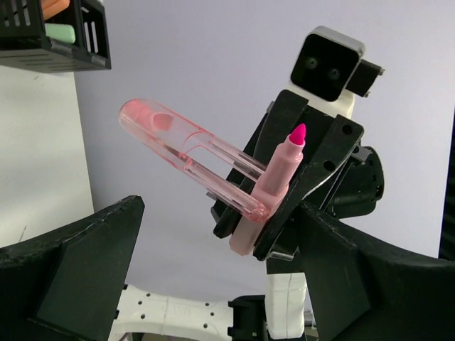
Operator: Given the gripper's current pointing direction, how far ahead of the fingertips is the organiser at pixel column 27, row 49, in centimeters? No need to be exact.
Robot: About 25 cm.
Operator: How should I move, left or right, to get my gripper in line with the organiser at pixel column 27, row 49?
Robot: Should be left.
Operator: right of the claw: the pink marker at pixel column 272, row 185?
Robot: Yes.
